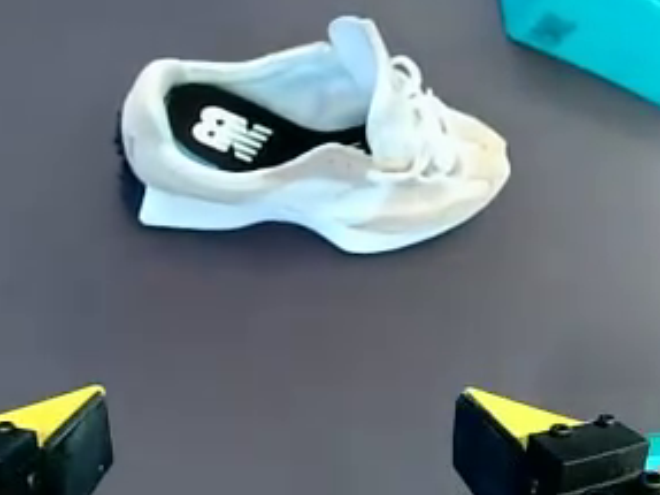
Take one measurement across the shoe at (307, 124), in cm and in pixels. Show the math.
True size: about 14.1 cm
Edge pixels: (290, 48), (336, 246)
Size in the image = sqrt((336 - 290)^2 + (246 - 48)^2) = 203 px
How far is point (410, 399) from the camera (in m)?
0.337
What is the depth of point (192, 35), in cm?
39.8
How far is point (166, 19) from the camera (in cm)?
40.0
